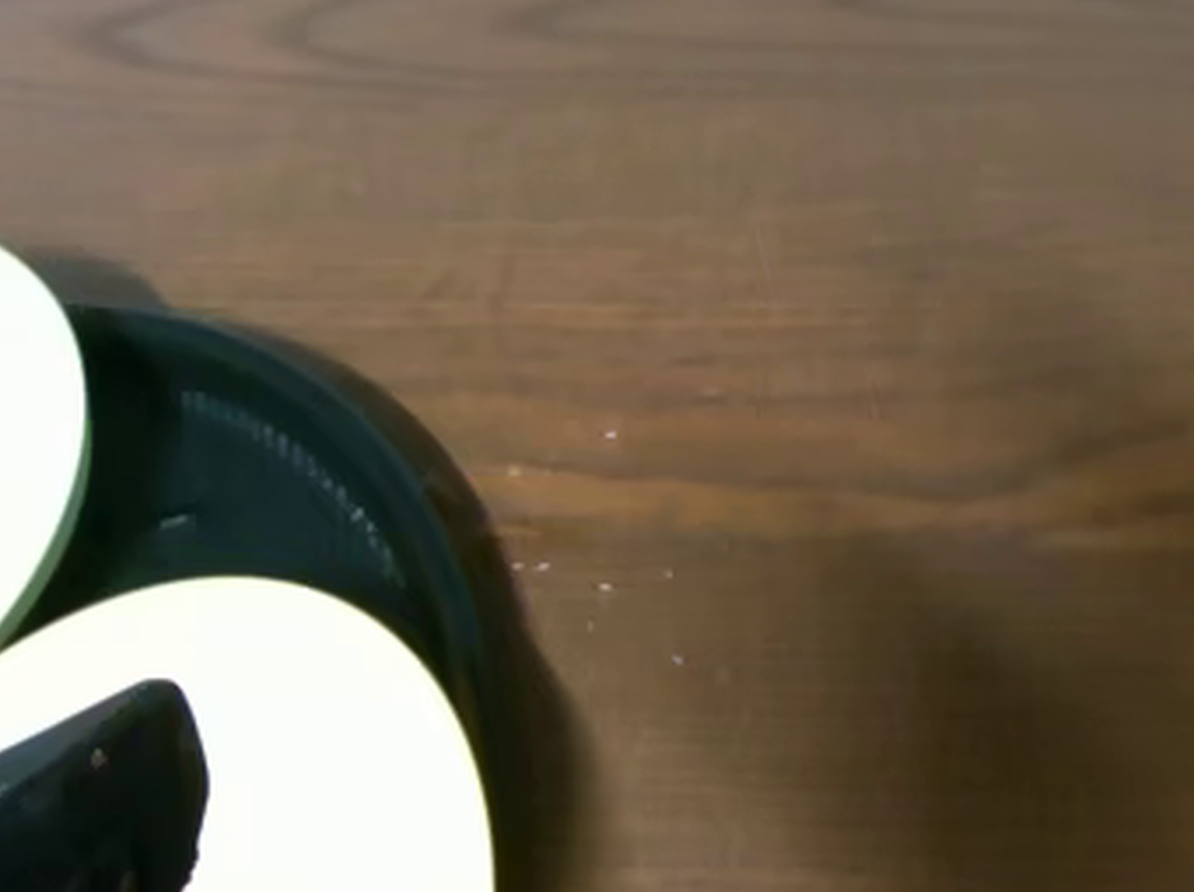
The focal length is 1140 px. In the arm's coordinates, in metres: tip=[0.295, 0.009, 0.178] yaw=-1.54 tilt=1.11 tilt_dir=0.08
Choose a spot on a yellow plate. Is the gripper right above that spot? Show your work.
Yellow plate: at (232, 799)
Spot straight below the gripper: below the picture
Error right in the picture: about -0.140 m
Error up in the picture: about 0.056 m
Picture right, in the arm's axes = (cos(yaw), sin(yaw)) = (cos(-1.54), sin(-1.54)) = (0.031, -1.000)
Picture up, in the arm's axes = (-sin(yaw), cos(yaw)) = (1.000, 0.031)
Move = error right * picture right + error up * picture up = -0.140 * (0.031, -1.000) + 0.056 * (1.000, 0.031) = (0.052, 0.142) m
Target = tip + move = (0.295, 0.009) + (0.052, 0.142) = (0.347, 0.151) m
Length of the move = sqrt(0.052^2 + 0.142^2) = 0.151 m
Lined up (within 0.02 m)? 0.151 >= 0.02, so no
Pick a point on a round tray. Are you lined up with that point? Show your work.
Round tray: at (260, 491)
Spot straight below the gripper: below the picture
Error right in the picture: about -0.162 m
Error up in the picture: about 0.149 m
Picture right, in the arm's axes = (cos(yaw), sin(yaw)) = (cos(-1.54), sin(-1.54)) = (0.031, -1.000)
Picture up, in the arm's axes = (-sin(yaw), cos(yaw)) = (1.000, 0.031)
Move = error right * picture right + error up * picture up = -0.162 * (0.031, -1.000) + 0.149 * (1.000, 0.031) = (0.144, 0.167) m
Target = tip + move = (0.295, 0.009) + (0.144, 0.167) = (0.439, 0.176) m
Length of the move = sqrt(0.144^2 + 0.167^2) = 0.221 m
Lined up (within 0.02 m)? 0.221 >= 0.02, so no
